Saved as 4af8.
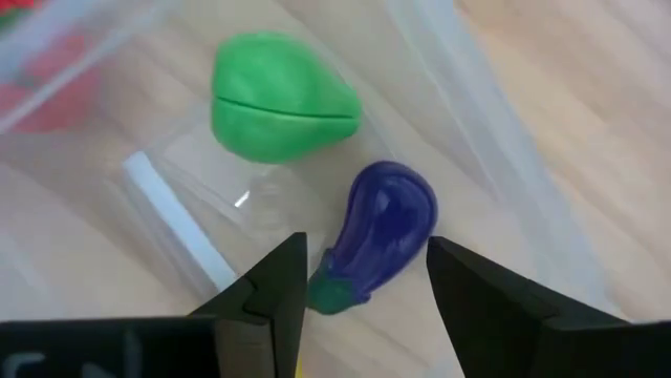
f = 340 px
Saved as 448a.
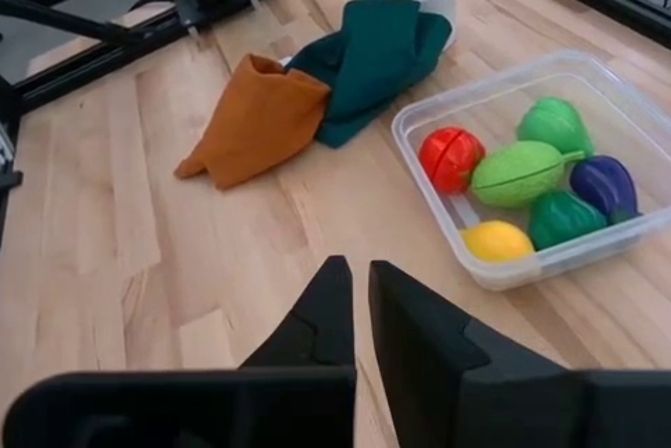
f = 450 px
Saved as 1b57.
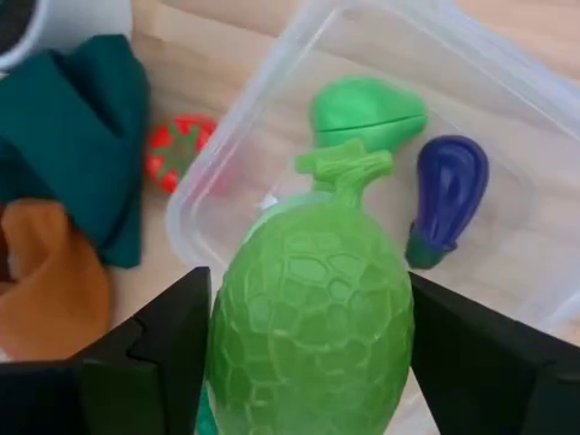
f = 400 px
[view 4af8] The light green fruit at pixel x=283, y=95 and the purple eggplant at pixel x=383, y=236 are 7 centimetres apart.
